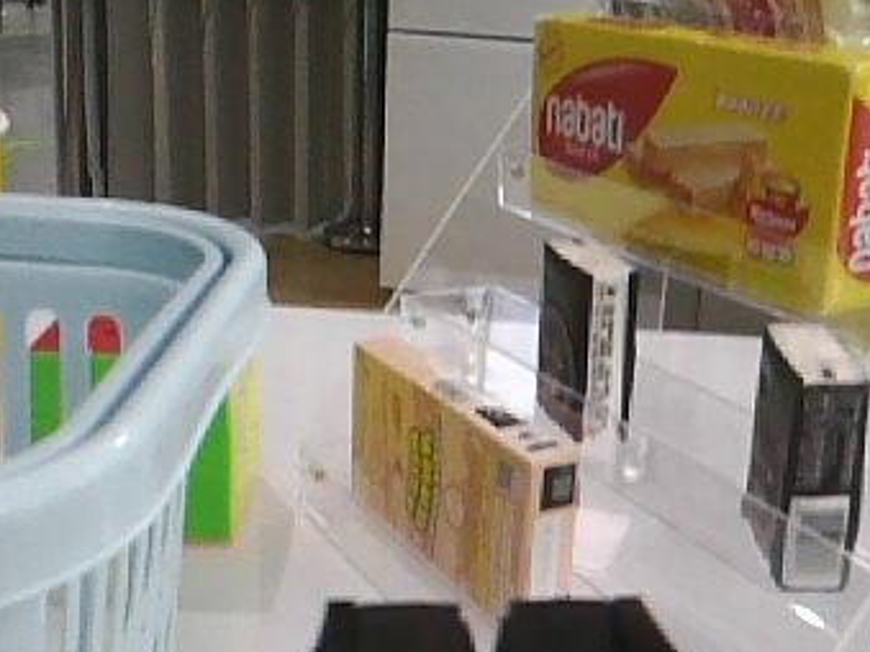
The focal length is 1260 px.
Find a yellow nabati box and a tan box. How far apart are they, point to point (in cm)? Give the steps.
Yellow nabati box: pixel (740, 157), depth: about 48.7 cm
Tan box: pixel (465, 478), depth: about 51.9 cm
Gap across the image: about 16.5 cm
Depth gap = 51.9 - 48.7 = 3.2 cm
Distance = sqrt(gap across the image^2 + depth gap^2) = sqrt(16.5^2 + 3.2^2) = 16.8 cm
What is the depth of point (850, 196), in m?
0.452
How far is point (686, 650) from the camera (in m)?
0.518
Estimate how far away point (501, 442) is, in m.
0.493
